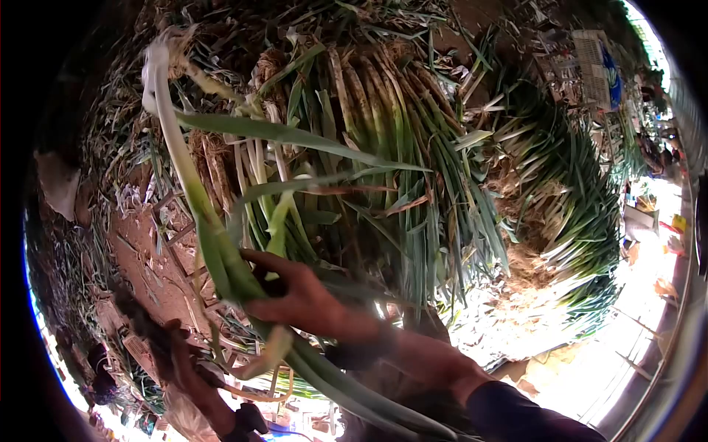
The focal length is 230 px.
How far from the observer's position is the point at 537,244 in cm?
101.6

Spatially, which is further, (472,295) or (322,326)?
(472,295)

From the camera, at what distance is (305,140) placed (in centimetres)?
40.9

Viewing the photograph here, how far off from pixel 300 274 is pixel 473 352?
1.789 meters

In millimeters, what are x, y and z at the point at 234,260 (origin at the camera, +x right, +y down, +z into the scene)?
(-150, 40, 217)

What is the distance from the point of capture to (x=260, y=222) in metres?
0.627

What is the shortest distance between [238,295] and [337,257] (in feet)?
1.461

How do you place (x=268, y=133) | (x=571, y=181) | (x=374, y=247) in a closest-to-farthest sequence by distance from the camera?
(x=268, y=133) < (x=374, y=247) < (x=571, y=181)

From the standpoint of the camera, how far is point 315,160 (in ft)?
2.006

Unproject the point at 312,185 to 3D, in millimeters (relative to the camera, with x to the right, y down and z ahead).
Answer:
(-121, -83, 466)

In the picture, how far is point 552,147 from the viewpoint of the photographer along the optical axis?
96.4cm

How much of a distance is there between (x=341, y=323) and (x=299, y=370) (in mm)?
77

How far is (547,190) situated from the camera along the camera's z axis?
3.292 feet

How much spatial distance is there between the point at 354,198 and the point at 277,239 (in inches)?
11.87

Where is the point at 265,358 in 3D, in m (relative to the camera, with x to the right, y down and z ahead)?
(-0.102, 0.132, 0.177)

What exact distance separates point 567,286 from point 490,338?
2.406ft

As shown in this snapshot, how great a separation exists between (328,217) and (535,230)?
3.738ft

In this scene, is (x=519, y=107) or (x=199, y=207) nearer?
(x=199, y=207)

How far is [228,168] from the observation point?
2.098 feet

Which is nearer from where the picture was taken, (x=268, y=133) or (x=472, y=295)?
(x=268, y=133)

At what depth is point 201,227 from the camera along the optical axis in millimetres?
200

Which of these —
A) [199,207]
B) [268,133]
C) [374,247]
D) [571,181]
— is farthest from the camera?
[571,181]

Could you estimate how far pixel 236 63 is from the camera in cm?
71.4
